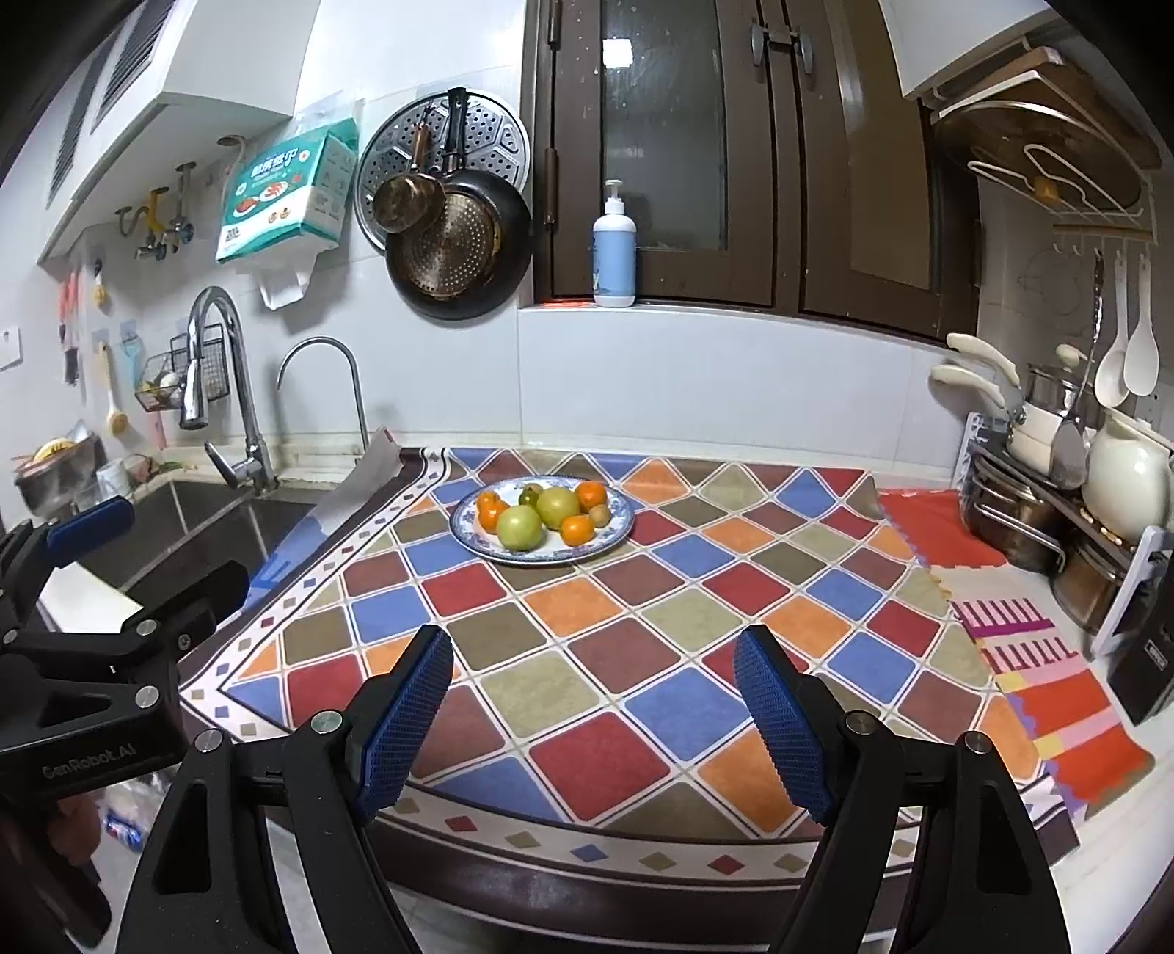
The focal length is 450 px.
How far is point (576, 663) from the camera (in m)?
0.340
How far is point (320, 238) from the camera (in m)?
0.489
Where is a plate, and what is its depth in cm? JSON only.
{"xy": [462, 521], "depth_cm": 52.2}
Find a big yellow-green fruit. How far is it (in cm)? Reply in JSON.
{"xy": [519, 528], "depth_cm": 47.0}
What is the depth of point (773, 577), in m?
0.442
